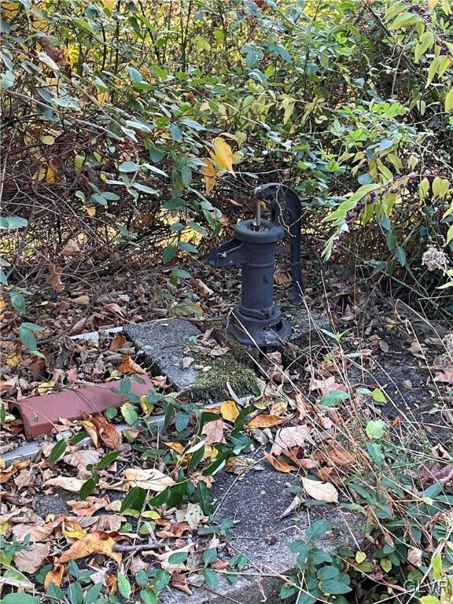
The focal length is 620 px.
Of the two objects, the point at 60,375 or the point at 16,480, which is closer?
the point at 16,480

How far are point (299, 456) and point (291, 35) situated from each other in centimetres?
203

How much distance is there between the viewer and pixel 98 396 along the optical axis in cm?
229

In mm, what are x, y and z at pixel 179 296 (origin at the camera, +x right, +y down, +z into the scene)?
(-244, -27, 3225)

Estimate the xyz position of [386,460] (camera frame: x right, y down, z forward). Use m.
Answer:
(0.53, 0.53, 2.05)

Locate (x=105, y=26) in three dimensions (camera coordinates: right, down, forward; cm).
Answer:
(-52, -119, 268)

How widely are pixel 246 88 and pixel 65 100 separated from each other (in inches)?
44.9

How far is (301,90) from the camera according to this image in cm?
323

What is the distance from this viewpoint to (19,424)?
7.26 ft

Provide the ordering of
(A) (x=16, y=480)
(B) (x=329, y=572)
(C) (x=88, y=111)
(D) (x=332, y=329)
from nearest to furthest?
(B) (x=329, y=572) < (A) (x=16, y=480) < (C) (x=88, y=111) < (D) (x=332, y=329)

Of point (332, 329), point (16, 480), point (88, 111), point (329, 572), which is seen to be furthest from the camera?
point (332, 329)

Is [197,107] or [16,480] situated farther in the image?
[197,107]

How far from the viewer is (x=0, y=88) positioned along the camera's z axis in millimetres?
1765

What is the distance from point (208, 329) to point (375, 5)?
1846 millimetres

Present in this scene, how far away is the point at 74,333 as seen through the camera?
9.24 feet

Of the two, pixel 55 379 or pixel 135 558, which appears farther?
pixel 55 379

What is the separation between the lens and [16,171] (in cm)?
258

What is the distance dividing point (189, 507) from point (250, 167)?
199cm

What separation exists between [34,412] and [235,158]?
1320 millimetres

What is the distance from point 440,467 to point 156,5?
2.72 m

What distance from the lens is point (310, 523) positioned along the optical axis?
1819 millimetres

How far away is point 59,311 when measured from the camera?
9.77 feet

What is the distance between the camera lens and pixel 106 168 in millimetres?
2795
